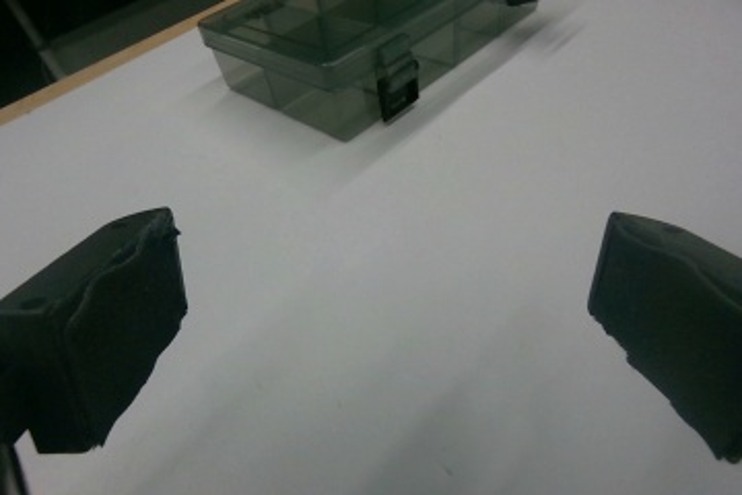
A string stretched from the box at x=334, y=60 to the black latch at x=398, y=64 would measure 38 millimeters.
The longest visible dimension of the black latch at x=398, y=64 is 39 millimeters.
